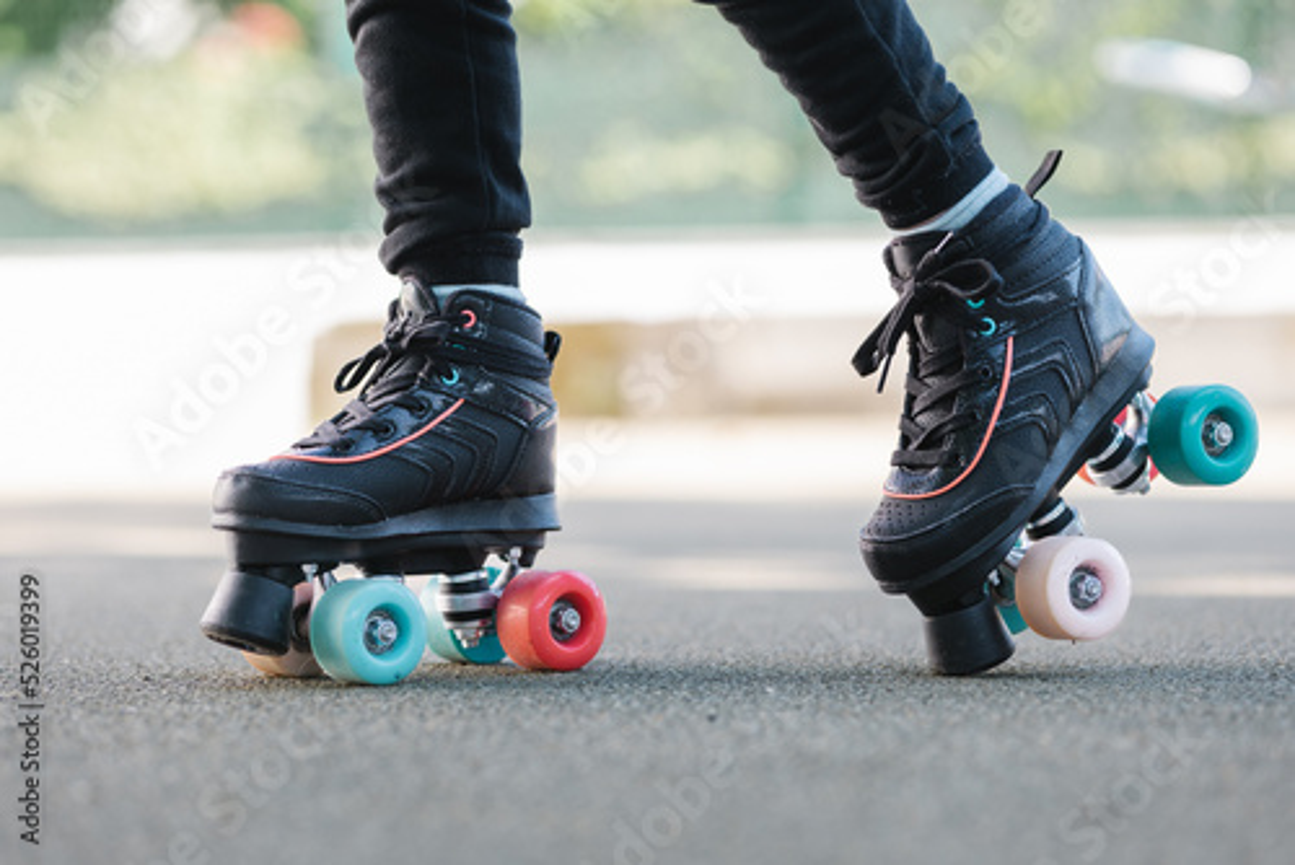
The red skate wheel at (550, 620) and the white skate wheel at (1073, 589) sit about 1 foot from each other.
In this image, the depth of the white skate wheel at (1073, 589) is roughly 5 feet.
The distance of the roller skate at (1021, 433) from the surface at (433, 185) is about 1 foot.
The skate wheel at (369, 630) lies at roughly 5 feet from the camera.
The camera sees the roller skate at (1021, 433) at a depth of 5 feet.
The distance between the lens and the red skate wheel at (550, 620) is 5 feet.
